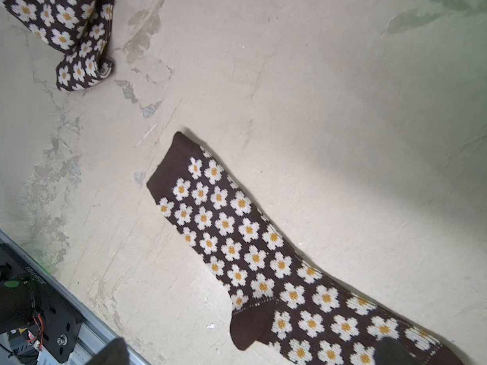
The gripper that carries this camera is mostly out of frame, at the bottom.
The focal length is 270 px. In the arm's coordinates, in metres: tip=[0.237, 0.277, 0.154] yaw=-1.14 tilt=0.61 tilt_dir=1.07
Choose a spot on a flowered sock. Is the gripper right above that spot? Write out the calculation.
Flowered sock: at (296, 312)
Spot straight below the gripper: (316, 272)
Error right in the image ≈ -0.018 m
Error up in the image ≈ -0.034 m
Image right, in the arm's axes = (cos(yaw), sin(yaw)) = (cos(-1.14), sin(-1.14)) = (0.418, -0.909)
Image up, in the arm's axes = (-sin(yaw), cos(yaw)) = (0.909, 0.418)
Move = error right × image right + error up × image up = -0.018 × (0.418, -0.909) + (-0.034) × (0.909, 0.418) = (-0.038, 0.002) m
Goal = tip + move = (0.237, 0.277) + (-0.038, 0.002) = (0.199, 0.279) m
Distance to move = √((-0.038)² + 0.002²) = 0.038 m
Lined up (within 0.02 m)? 0.038 ≥ 0.02, so no
